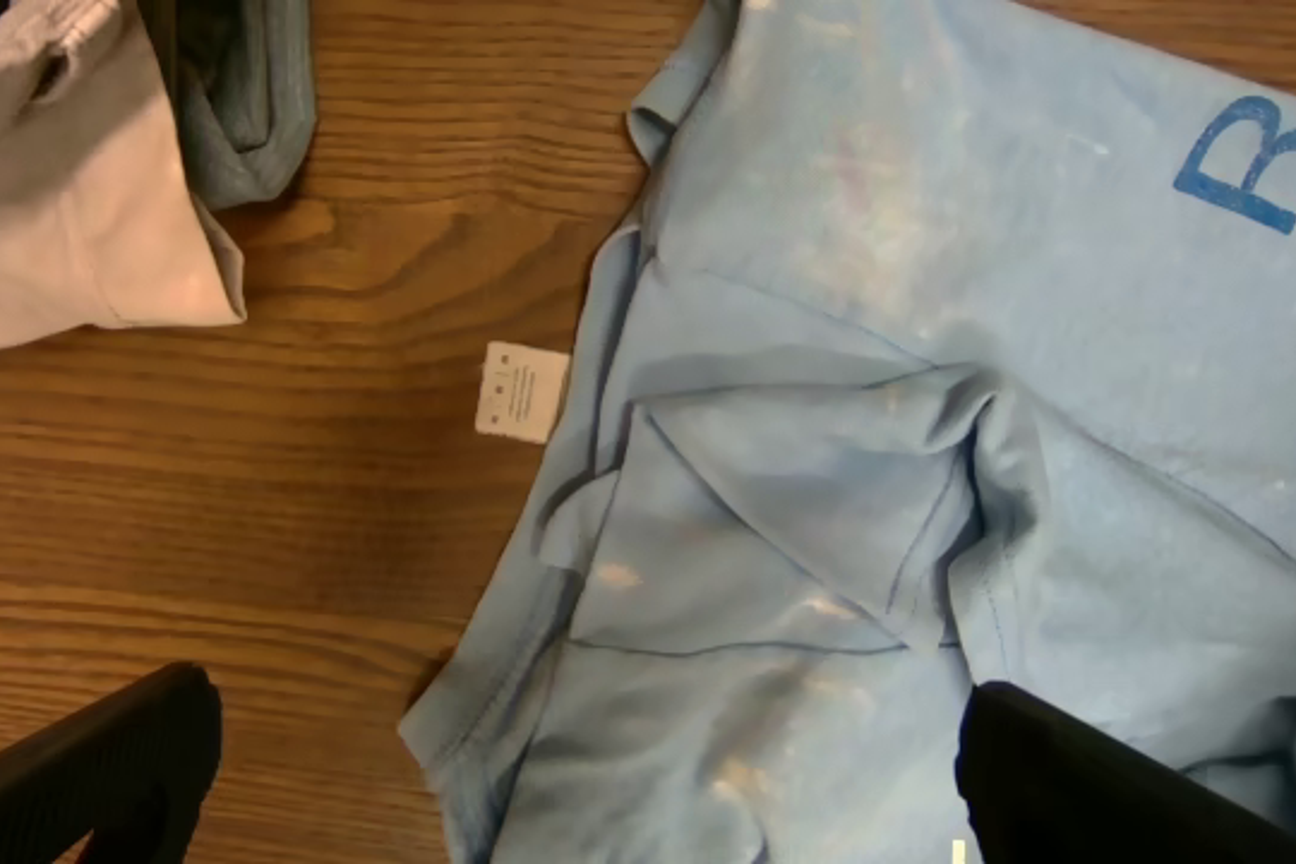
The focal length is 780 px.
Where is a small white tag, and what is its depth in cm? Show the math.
Position in the image: (524, 392)
Edge pixels: (513, 437), (529, 347)
Size in the image = √((529 − 513)² + (437 − 347)²) = 91 px
True size ≈ 2.6 cm
Distance from the camera = focal length × true size / size in the image = 780 × 2.6 / 91 = 22.3 cm
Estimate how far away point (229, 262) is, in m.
0.181
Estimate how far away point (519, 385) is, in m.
0.226
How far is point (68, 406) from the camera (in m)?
0.236
